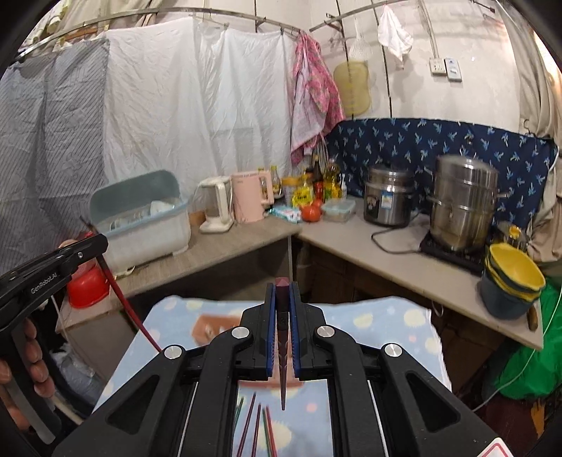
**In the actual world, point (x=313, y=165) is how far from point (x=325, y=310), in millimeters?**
Roughly 946 millimeters.

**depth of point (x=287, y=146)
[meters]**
Roughly 1.242 meters.

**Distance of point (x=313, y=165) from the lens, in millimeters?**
Roughly 1246 millimeters.

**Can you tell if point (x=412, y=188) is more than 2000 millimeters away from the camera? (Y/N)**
N.

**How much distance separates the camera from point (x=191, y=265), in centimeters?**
Roughly 70.4 centimeters.

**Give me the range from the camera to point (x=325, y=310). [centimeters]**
Roughly 52.6 centimeters.

